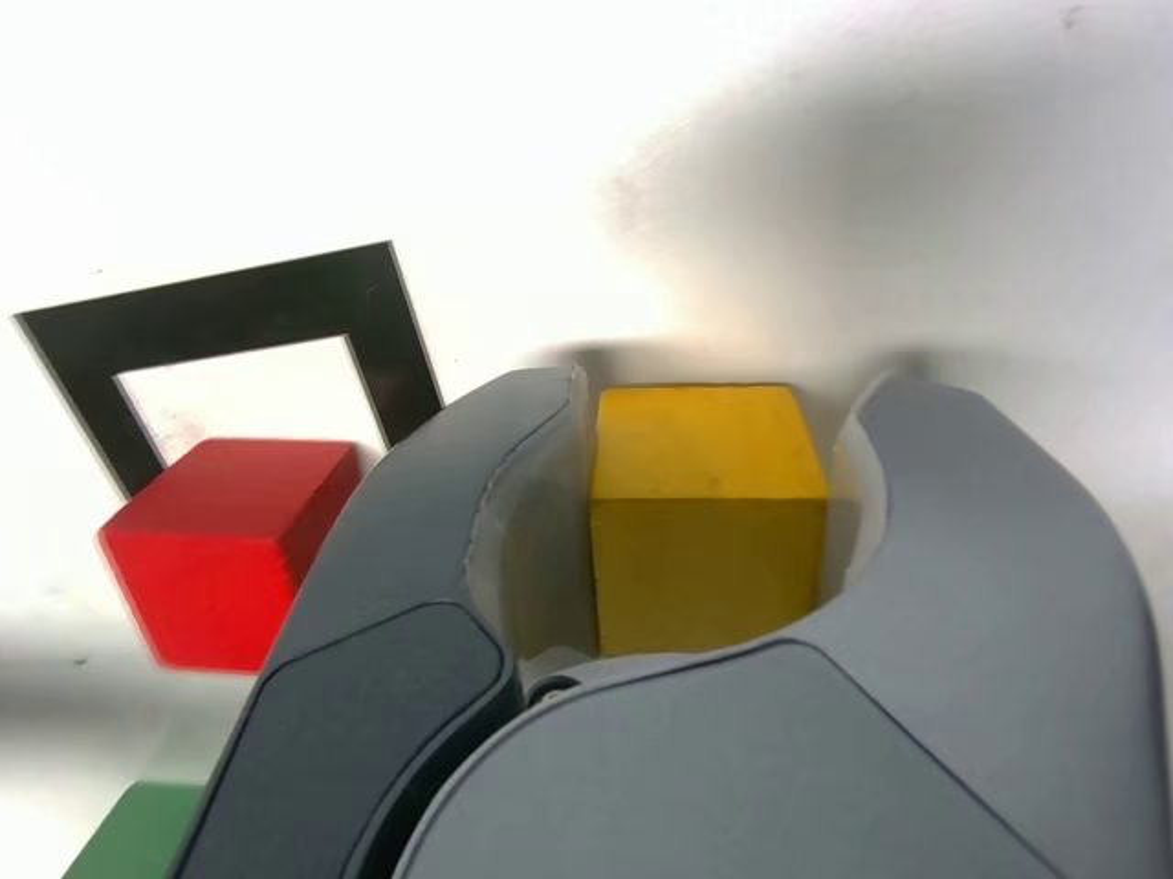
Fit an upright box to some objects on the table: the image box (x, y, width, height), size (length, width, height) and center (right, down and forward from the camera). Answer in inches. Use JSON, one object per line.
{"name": "red cube", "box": [99, 440, 262, 232], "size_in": [1.6, 1.5, 1.6], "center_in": [-3.0, 1.0, 6.6]}

